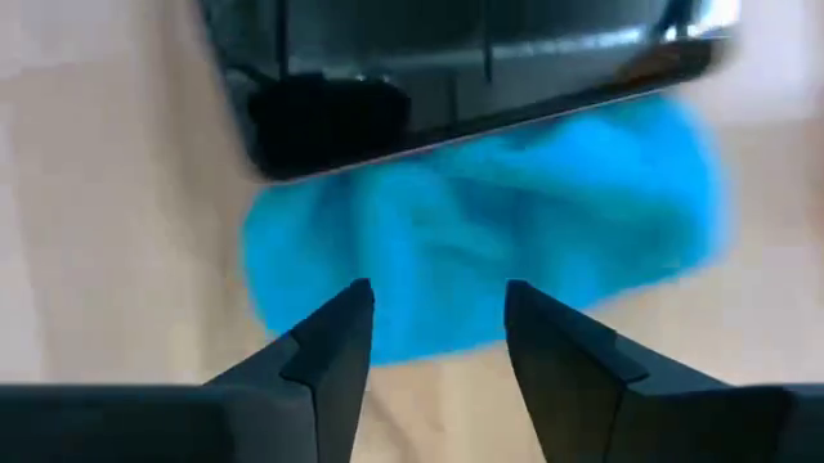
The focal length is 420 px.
Question: Right or left: which way to slide the gripper toward the microfiber cloth at <568, 205>? Answer in a sentence.
Answer: The side of the gripper that the microfiber cloth at <568, 205> is on is the right.

Question: How far does the black phone at <367, 81> sit to either side of the jaws? Answer in a sentence.
Answer: Taken left-right from the claw, the black phone at <367, 81> is located 2.5cm left.

Question: gripper pushed 2cm where it points... still short of the microfiber cloth at <568, 205>?
Answer: Yes

Question: Which direction along the image's vertical axis must the gripper shift to point at the black phone at <367, 81>? Answer in a sentence.
Answer: To aim directly at the black phone at <367, 81>, the end effector must shift, in its own camera frame, up.

Question: Looking at this wrist-camera photo, should the end effector go up or down to be pointed right at the microfiber cloth at <568, 205>? Answer in a sentence.
Answer: From the wrist cam's viewpoint, getting the tool on the microfiber cloth at <568, 205> means going up.

Question: tcp to the black phone at <367, 81> along the approach axis, how far
Answer in a sentence.
Answer: The approach-axis offset between the TCP and the black phone at <367, 81> is 5.0cm.

